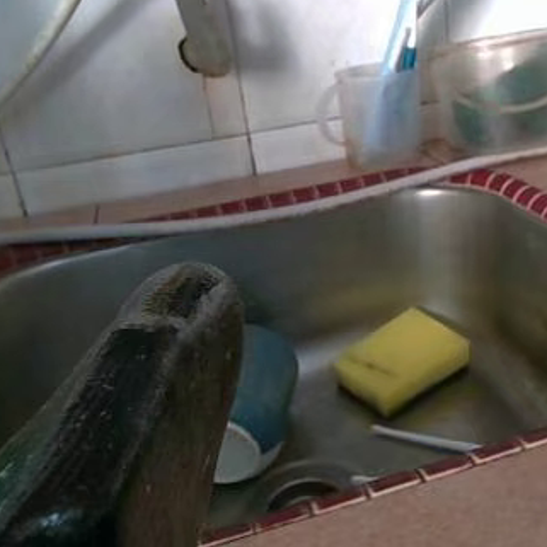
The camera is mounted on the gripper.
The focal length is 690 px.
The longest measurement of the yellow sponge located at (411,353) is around 93 millimetres.
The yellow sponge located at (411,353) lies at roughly 536 millimetres from the camera.
